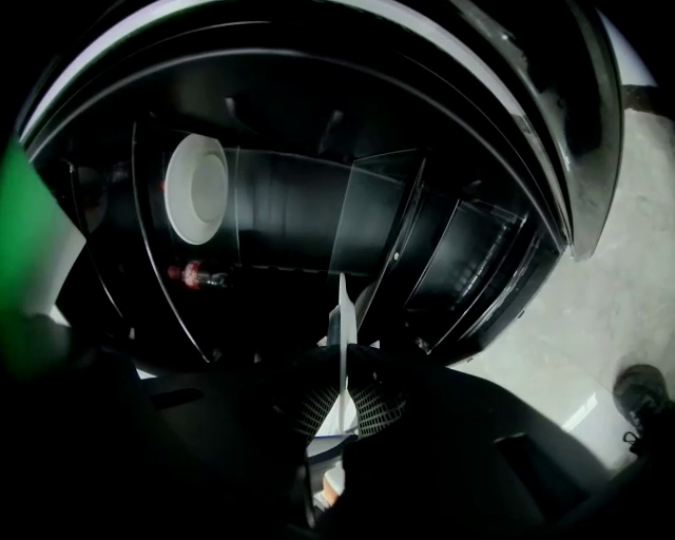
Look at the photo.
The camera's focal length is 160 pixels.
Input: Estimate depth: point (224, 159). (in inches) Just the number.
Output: 7
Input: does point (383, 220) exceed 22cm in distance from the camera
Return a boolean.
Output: True
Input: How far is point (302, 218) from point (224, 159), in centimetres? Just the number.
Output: 20
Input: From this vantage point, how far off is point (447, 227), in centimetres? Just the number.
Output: 29
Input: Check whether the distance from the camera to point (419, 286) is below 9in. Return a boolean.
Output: False
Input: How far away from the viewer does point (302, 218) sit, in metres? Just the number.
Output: 0.35
